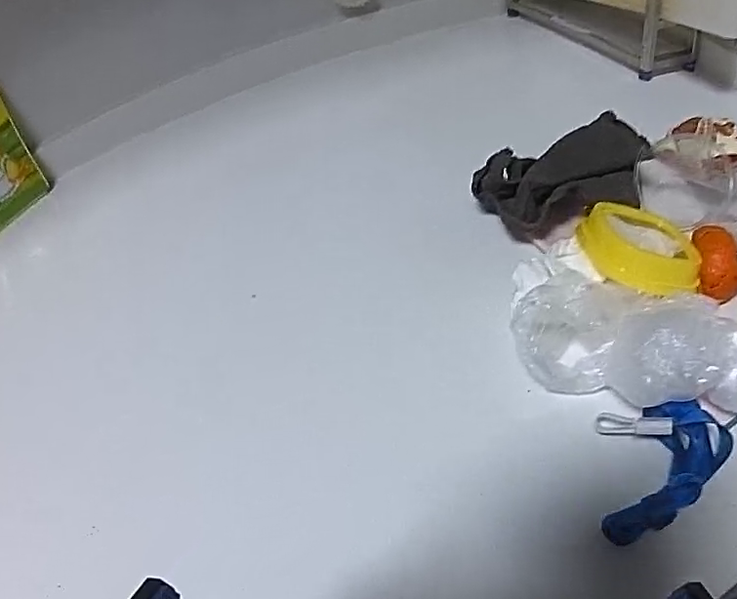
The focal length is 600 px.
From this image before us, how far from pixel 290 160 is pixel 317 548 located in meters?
0.31

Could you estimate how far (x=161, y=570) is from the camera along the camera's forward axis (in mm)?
249

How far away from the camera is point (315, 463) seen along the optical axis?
0.28 metres

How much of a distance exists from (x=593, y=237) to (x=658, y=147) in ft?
0.47

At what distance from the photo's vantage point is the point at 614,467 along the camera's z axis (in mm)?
251

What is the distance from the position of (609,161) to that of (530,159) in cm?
5.4

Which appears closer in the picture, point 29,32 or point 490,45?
point 29,32

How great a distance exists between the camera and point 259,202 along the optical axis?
0.43m

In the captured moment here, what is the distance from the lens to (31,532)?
0.27m

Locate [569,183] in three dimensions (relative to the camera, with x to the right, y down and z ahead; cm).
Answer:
(11.8, -7.3, 34.3)

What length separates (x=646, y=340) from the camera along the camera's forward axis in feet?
0.81

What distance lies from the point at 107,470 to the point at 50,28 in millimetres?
416

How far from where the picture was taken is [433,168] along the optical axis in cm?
43.2

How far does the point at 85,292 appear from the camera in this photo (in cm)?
40.1

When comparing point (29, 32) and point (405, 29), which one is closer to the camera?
point (29, 32)

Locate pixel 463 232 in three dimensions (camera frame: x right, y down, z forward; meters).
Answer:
(0.059, -0.043, 0.377)

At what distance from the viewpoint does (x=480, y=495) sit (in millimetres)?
253

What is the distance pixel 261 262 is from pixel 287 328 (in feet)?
0.21

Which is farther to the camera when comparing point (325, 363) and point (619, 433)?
point (325, 363)

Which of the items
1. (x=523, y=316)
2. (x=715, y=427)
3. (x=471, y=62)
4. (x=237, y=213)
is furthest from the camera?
(x=471, y=62)

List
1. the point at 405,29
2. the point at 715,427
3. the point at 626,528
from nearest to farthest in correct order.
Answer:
the point at 626,528, the point at 715,427, the point at 405,29

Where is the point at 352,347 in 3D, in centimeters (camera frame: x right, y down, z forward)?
(-0.8, 2.6, 32.3)

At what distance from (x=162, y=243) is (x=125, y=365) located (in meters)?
0.11
